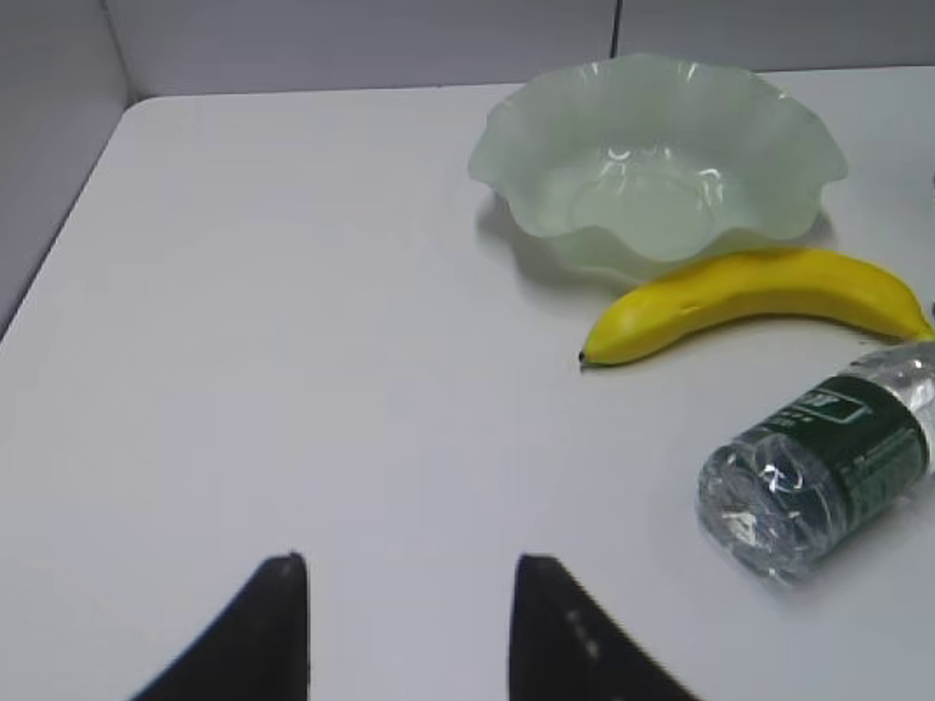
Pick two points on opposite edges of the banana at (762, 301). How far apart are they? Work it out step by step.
True size ≈ 16.1 cm
Edge pixels: (600, 316), (909, 289)
Size in pixels = √((909 - 600)² + (316 - 289)²) = 310 px
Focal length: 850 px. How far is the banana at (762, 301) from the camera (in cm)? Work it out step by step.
Depth = focal length · true size / size in pixels = 850 · 16.1 / 310 = 44.1 cm
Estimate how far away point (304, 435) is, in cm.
45.7
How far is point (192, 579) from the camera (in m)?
0.404
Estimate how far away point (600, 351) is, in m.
0.462
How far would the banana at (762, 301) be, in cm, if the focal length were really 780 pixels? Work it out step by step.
Depth = focal length · true size / size in pixels = 780 · 16.1 / 310 = 40.5 cm
